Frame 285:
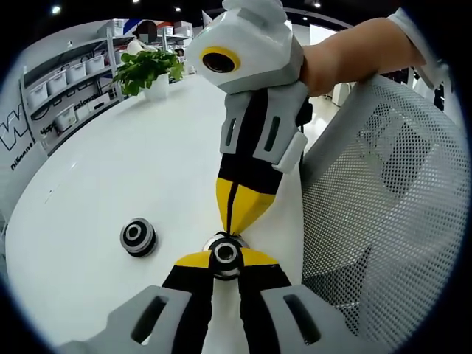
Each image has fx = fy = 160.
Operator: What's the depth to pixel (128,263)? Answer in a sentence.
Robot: The depth of pixel (128,263) is 4.9in.
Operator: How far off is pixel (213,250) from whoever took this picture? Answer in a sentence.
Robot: In this image, the depth of pixel (213,250) is roughly 5.0in.
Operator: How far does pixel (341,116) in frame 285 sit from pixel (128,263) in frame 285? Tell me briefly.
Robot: Straight-line distance, pixel (128,263) in frame 285 to pixel (341,116) in frame 285: 12.8in.
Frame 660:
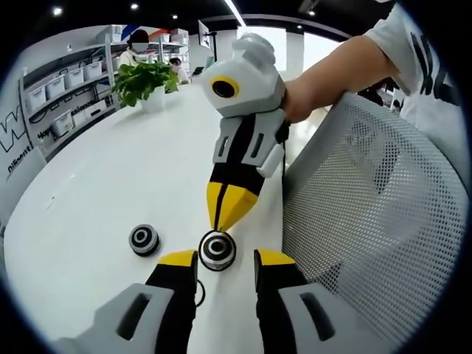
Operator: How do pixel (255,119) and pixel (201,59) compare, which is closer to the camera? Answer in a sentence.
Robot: Of the two, pixel (255,119) and pixel (201,59), the one nearest the camera is pixel (255,119).
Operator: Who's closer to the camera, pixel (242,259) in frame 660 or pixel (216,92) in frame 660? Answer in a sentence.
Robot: Of pixel (242,259) in frame 660 and pixel (216,92) in frame 660, the one in front from the camera's view is pixel (216,92) in frame 660.
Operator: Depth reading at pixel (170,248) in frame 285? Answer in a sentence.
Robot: Measured from the camera, pixel (170,248) in frame 285 is 5.6in away.
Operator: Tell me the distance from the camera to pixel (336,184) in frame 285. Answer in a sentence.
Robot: Measured from the camera, pixel (336,184) in frame 285 is 6.5in away.
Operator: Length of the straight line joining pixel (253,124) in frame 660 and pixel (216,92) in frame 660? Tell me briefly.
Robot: Straight-line distance, pixel (253,124) in frame 660 to pixel (216,92) in frame 660: 2.1in.
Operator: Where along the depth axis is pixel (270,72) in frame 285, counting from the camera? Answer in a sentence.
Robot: Pixel (270,72) in frame 285 has a depth from the camera of 3.2in.
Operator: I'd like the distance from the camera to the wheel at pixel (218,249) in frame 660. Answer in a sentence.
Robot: The distance from the camera to the wheel at pixel (218,249) in frame 660 is 6.2in.
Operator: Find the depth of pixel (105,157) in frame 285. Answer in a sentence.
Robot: The range from the camera to pixel (105,157) in frame 285 is 11.2in.
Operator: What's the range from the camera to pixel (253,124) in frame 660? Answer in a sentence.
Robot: The range from the camera to pixel (253,124) in frame 660 is 6.4in.
